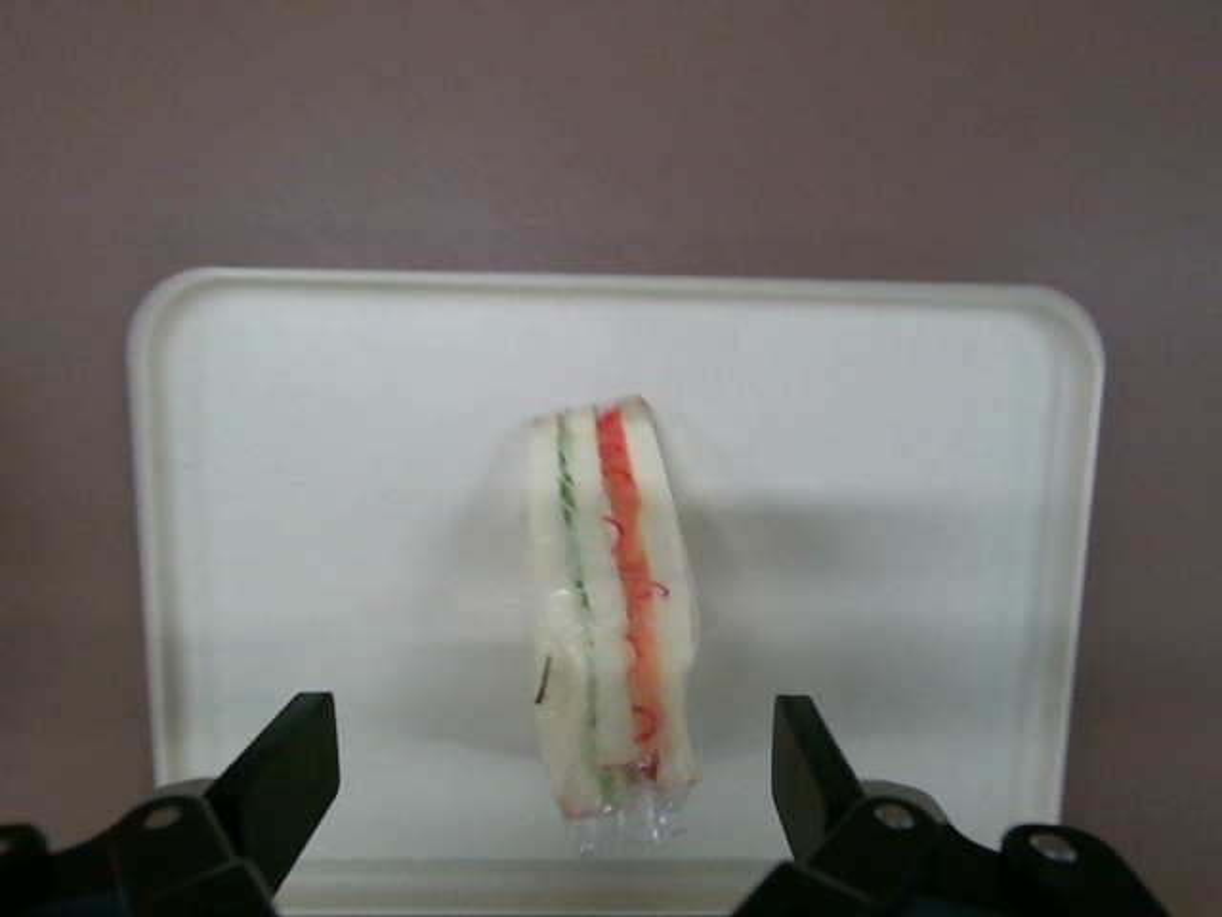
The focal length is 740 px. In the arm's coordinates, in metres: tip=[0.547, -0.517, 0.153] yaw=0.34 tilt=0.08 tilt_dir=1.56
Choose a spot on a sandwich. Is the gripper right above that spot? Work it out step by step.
Sandwich: pixel (611, 612)
Spot straight below the gripper: (570, 609)
Offset right in the picture: about 0.014 m
Offset up in the picture: about -0.001 m
Picture right, in the arm's axes = (cos(yaw), sin(yaw)) = (cos(0.34), sin(0.34)) = (0.943, 0.333)
Picture up, in the arm's axes = (-sin(yaw), cos(yaw)) = (-0.333, 0.943)
Move = offset right * picture right + offset up * picture up = 0.014 * (0.943, 0.333) + (-0.001) * (-0.333, 0.943) = (0.014, 0.004) m
New position = tip + move = (0.547, -0.517) + (0.014, 0.004) = (0.561, -0.513) m
Distance to move = sqrt(0.014^2 + 0.004^2) = 0.015 m
Lined up (within 0.02 m)? 0.015 < 0.02, so yes
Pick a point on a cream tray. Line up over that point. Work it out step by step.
Cream tray: pixel (289, 478)
Spot straight below the gripper: (570, 609)
Offset right in the picture: about -0.114 m
Offset up in the picture: about 0.037 m
Picture right, in the arm's axes = (cos(yaw), sin(yaw)) = (cos(0.34), sin(0.34)) = (0.943, 0.333)
Picture up, in the arm's axes = (-sin(yaw), cos(yaw)) = (-0.333, 0.943)
Move = offset right * picture right + offset up * picture up = -0.114 * (0.943, 0.333) + 0.037 * (-0.333, 0.943) = (-0.120, -0.003) m
New position = tip + move = (0.547, -0.517) + (-0.120, -0.003) = (0.427, -0.520) m
Distance to move = sqrt((-0.120)^2 + (-0.003)^2) = 0.120 m
Lined up to begin with (within 0.02 m)? 0.120 >= 0.02, so no
